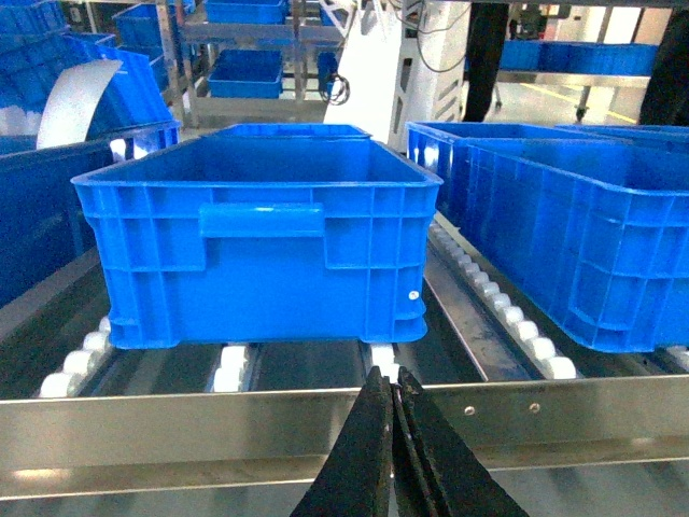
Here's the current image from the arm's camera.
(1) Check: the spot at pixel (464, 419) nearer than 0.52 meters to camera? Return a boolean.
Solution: true
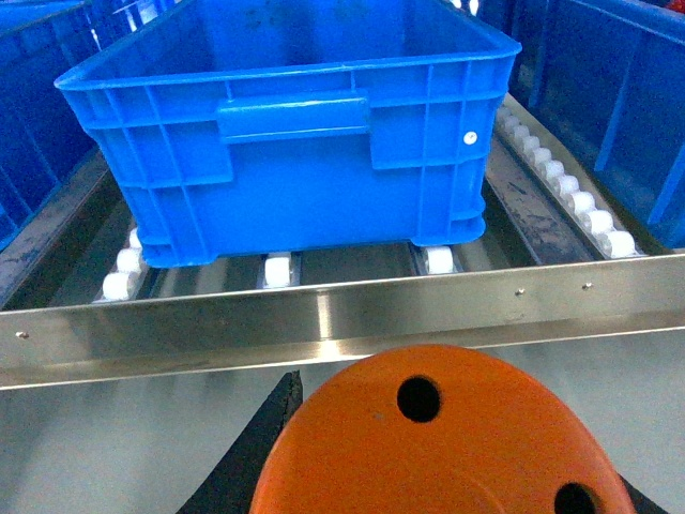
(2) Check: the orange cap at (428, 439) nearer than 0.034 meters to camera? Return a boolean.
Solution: false
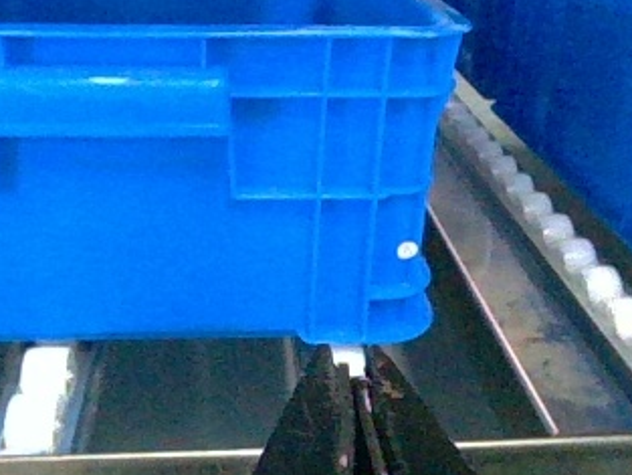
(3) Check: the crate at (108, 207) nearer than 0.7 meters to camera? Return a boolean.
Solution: true
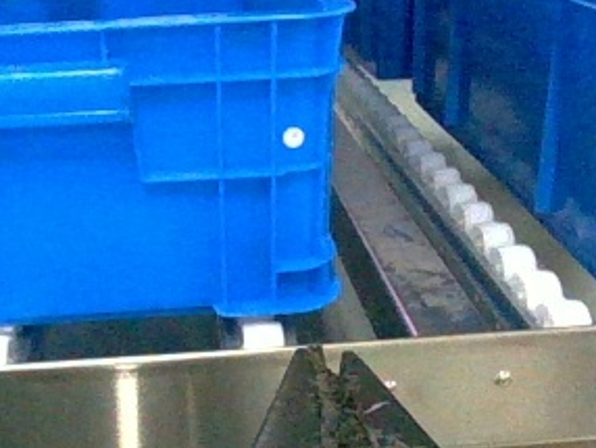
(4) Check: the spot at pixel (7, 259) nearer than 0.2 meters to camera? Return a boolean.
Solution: false
